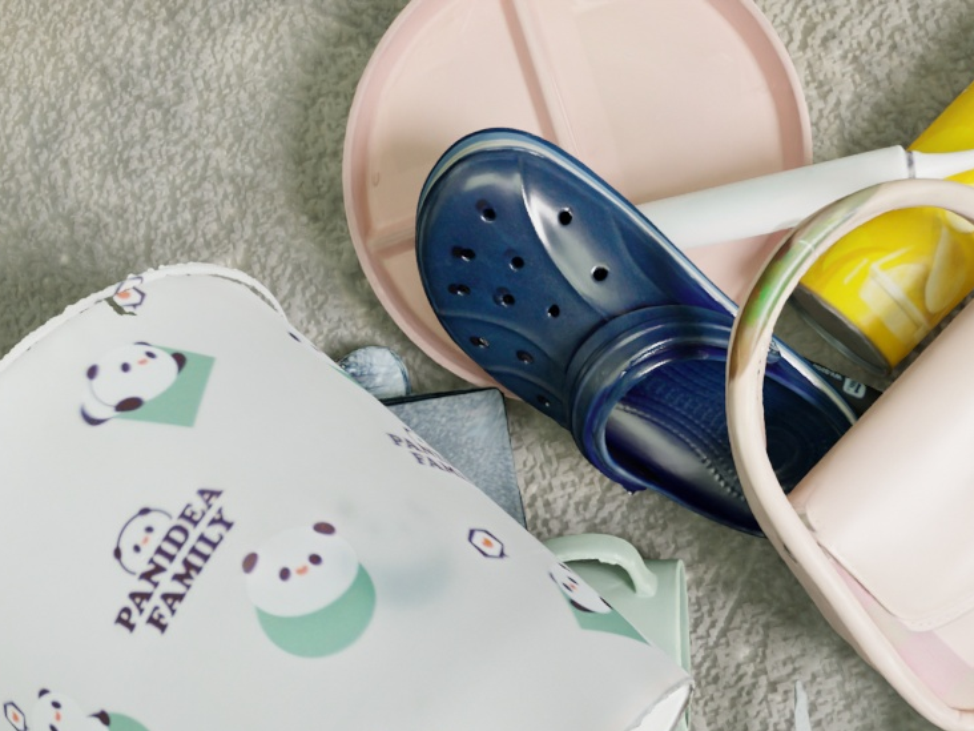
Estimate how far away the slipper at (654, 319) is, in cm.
55.2
